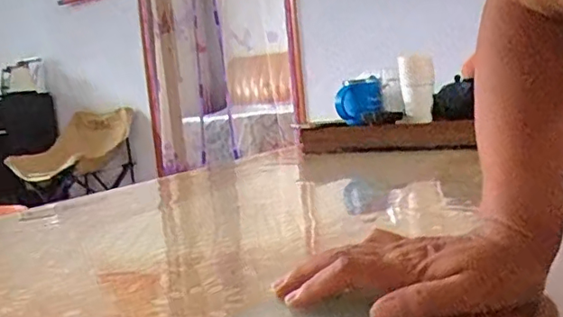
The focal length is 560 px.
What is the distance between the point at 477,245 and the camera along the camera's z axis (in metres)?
0.341

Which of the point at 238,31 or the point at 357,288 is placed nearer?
the point at 357,288

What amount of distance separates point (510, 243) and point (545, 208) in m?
0.035

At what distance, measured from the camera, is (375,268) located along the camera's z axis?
0.353 meters

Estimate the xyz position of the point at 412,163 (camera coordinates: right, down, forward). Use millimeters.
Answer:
(283, 11, 1204)

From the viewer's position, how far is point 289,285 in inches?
14.95

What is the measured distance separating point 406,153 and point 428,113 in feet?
0.334

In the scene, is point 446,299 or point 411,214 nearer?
point 446,299

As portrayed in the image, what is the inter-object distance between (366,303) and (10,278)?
32.8 centimetres

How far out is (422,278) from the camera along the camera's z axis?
0.335 m

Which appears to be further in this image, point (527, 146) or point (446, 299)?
point (527, 146)

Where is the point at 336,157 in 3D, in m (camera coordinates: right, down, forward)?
(0.125, -0.003, 1.274)

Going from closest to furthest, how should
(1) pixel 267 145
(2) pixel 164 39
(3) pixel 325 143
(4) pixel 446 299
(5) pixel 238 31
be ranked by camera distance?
1. (4) pixel 446 299
2. (3) pixel 325 143
3. (5) pixel 238 31
4. (2) pixel 164 39
5. (1) pixel 267 145

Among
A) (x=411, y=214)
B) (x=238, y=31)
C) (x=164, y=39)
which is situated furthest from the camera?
(x=164, y=39)

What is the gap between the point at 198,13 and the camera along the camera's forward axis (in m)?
2.811

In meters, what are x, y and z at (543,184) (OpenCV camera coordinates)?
(0.168, 0.016, 0.357)

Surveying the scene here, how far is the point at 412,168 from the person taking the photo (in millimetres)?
1195

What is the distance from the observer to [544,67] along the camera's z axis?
1.185 ft

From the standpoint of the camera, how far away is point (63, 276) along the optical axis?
489 millimetres

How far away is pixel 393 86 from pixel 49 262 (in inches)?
38.15

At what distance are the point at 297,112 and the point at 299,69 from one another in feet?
0.584

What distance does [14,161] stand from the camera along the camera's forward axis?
8.815 ft

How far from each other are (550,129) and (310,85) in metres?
2.096
